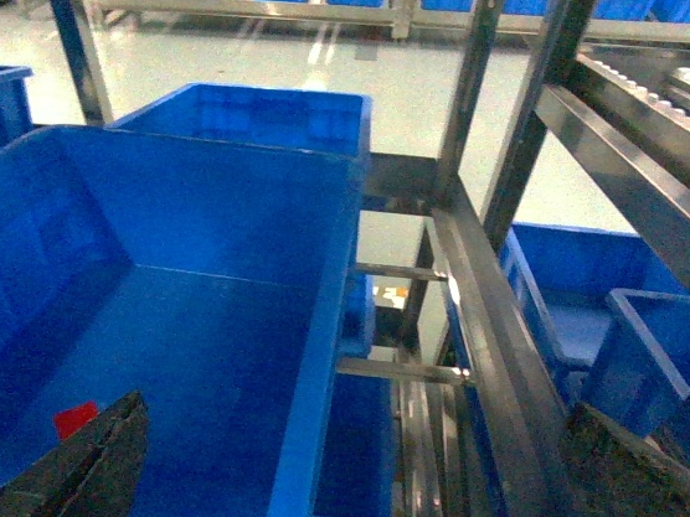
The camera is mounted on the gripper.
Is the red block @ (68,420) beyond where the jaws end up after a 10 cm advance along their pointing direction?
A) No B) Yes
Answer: B
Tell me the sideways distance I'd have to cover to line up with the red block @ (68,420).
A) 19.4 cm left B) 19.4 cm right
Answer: A
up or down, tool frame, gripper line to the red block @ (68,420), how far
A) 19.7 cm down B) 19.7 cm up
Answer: A
